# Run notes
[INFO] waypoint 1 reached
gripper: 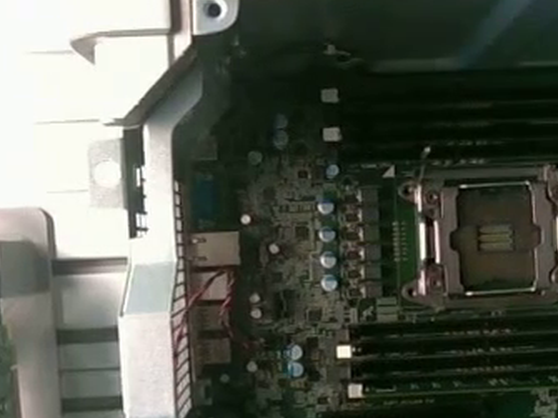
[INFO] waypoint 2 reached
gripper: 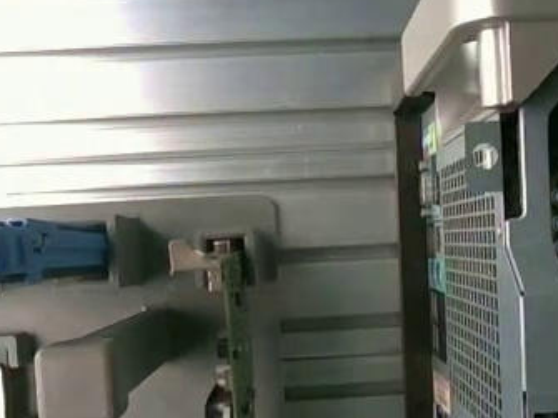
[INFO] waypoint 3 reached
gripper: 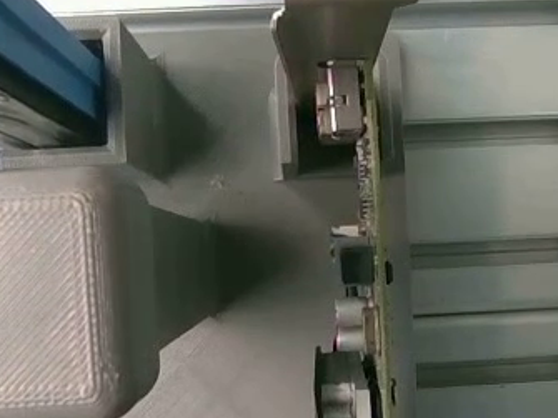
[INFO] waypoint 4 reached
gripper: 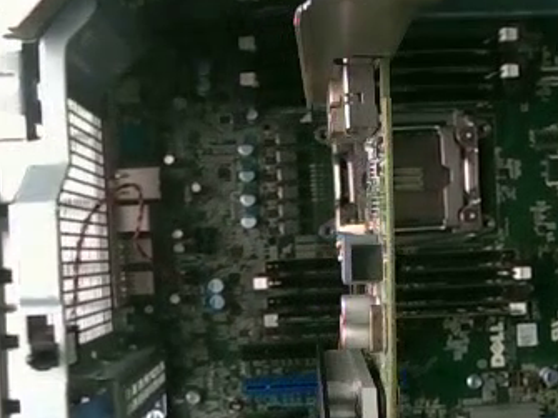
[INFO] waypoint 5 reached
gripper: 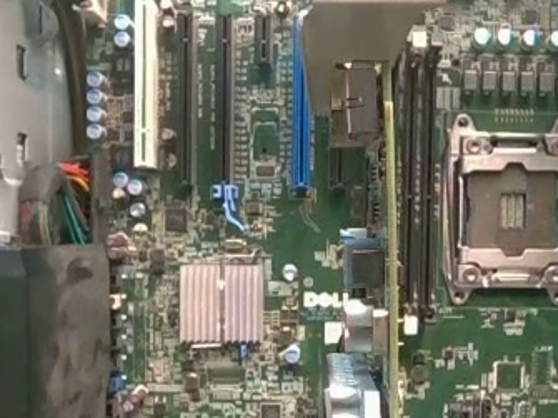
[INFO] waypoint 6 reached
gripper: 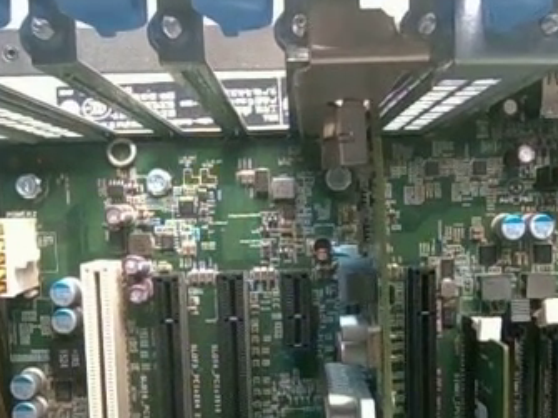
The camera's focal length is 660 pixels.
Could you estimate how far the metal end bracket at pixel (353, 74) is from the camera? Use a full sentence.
Along the camera's viewing axis, the metal end bracket at pixel (353, 74) is 11.8 centimeters out.

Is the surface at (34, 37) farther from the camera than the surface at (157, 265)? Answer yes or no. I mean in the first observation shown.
yes

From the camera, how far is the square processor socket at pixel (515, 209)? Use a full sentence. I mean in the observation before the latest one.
Relative to the camera, the square processor socket at pixel (515, 209) sits at a depth of 35.1 centimeters.

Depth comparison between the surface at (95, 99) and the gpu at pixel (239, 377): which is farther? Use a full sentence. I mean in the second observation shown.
Comparing how far the surface at (95, 99) and the gpu at pixel (239, 377) are from the camera, the farther is the surface at (95, 99).

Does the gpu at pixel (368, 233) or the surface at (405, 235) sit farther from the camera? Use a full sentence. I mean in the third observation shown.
Of the pair the gpu at pixel (368, 233) and the surface at (405, 235), the one farther out is the surface at (405, 235).

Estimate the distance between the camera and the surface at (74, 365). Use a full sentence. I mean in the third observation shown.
The distance from the camera to the surface at (74, 365) is 7.0 centimeters.

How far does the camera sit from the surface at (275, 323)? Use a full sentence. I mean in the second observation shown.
The depth of the surface at (275, 323) is 37.2 centimeters.

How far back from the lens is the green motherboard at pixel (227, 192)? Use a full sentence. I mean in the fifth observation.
From the lens, the green motherboard at pixel (227, 192) is about 34.5 centimeters away.

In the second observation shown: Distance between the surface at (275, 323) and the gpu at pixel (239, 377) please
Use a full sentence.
As the crow flies, the surface at (275, 323) to the gpu at pixel (239, 377) is 7.2 centimeters.

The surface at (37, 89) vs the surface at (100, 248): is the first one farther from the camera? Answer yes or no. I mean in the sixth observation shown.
no

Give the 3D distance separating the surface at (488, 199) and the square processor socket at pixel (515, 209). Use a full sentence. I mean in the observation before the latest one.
The distance of the surface at (488, 199) from the square processor socket at pixel (515, 209) is about 1.6 centimeters.

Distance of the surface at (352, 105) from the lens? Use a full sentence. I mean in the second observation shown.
From the lens, the surface at (352, 105) is about 37.9 centimeters away.

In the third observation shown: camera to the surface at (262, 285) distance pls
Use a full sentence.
The surface at (262, 285) appears at a camera distance of 21.1 centimeters.

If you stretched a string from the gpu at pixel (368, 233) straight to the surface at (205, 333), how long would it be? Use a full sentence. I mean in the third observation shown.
The gpu at pixel (368, 233) and the surface at (205, 333) sit about 8.7 centimeters from each other.

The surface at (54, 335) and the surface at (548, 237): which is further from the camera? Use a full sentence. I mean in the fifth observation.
Of the surface at (54, 335) and the surface at (548, 237), the one sitting further away is the surface at (548, 237).

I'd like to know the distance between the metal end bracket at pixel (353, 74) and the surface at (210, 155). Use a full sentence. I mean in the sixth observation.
The estimated distance from the surface at (210, 155) to the metal end bracket at pixel (353, 74) is 10.6 centimeters.

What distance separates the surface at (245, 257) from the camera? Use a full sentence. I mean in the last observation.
The surface at (245, 257) is at a depth of 21.7 centimeters.

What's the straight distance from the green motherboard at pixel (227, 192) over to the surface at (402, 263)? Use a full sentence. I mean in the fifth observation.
The 3D distance between the green motherboard at pixel (227, 192) and the surface at (402, 263) comes to 10.1 centimeters.

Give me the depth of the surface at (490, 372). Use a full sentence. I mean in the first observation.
Along the camera's viewing axis, the surface at (490, 372) is 34.6 centimeters out.

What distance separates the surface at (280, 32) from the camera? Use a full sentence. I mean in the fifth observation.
Measured from the camera, the surface at (280, 32) is 36.1 centimeters away.

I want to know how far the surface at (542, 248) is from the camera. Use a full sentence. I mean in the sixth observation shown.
Looking through the camera, the surface at (542, 248) is about 21.3 centimeters away.

